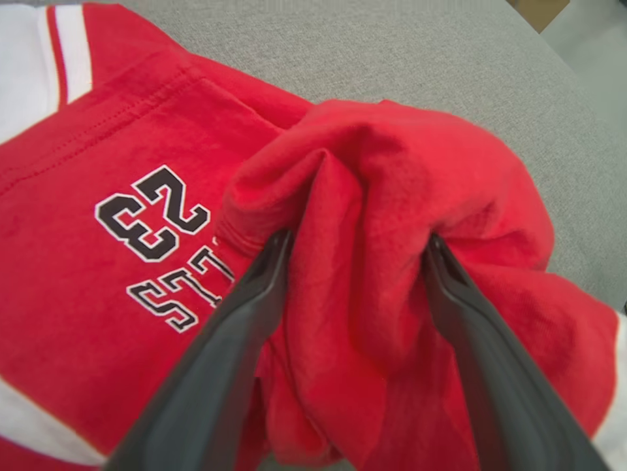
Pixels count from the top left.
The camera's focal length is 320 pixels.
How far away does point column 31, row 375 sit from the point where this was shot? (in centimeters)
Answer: Its depth is about 10.0 centimeters.
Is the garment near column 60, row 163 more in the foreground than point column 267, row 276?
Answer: nope
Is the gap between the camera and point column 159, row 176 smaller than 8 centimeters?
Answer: nope
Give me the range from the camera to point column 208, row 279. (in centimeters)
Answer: About 12.9 centimeters.
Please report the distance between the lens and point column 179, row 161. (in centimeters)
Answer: Somewhere near 14.0 centimeters.
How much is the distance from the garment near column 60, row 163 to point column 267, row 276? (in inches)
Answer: Somewhere around 3.8 inches.
